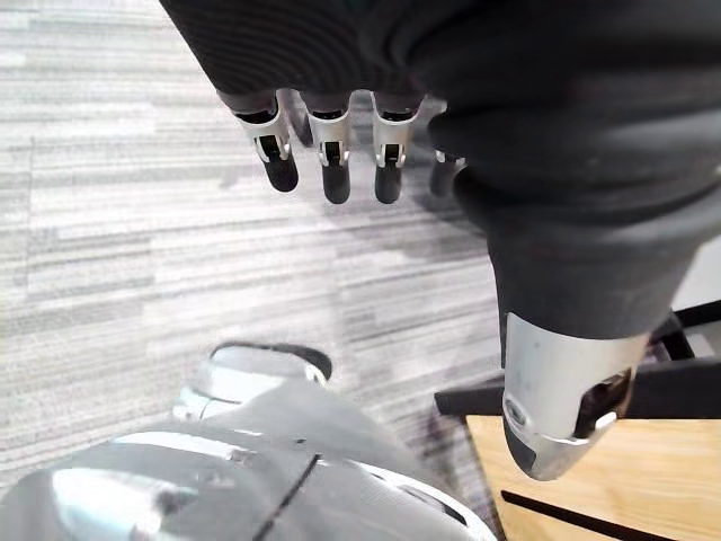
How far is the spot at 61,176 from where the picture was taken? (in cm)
57.4 centimetres.

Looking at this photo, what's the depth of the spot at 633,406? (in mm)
293 millimetres.

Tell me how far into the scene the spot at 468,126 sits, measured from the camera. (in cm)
5.9 centimetres.

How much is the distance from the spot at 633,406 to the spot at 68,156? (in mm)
878 millimetres.

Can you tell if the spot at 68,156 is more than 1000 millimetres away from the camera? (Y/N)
N.

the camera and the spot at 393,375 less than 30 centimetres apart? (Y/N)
N.

